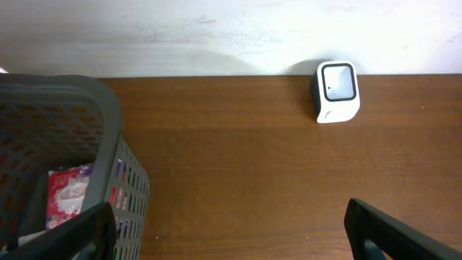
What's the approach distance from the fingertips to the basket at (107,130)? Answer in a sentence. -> The along-axis distance from the fingertips to the basket at (107,130) works out to 5.8 inches.
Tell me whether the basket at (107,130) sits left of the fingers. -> Yes
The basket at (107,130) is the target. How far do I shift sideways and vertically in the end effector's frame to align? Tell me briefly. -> The gripper should go 5.0 inches left and 1.4 inches down.
